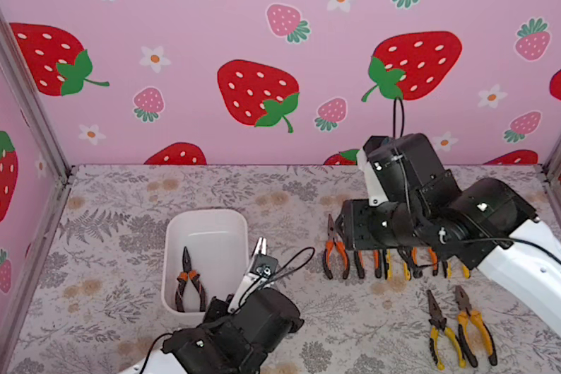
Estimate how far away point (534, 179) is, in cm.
122.8
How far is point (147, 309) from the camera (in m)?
1.001
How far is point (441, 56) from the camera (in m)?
1.049
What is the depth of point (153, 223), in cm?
113.0
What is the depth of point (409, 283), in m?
1.037
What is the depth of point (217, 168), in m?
1.237
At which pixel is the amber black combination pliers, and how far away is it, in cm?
(466, 315), 97.3 cm
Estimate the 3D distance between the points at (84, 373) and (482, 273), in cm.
71.8
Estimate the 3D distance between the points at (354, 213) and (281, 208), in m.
0.520
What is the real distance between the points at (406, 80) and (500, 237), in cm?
68.4
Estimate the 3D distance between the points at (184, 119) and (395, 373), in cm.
70.1
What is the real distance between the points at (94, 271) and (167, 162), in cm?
33.2
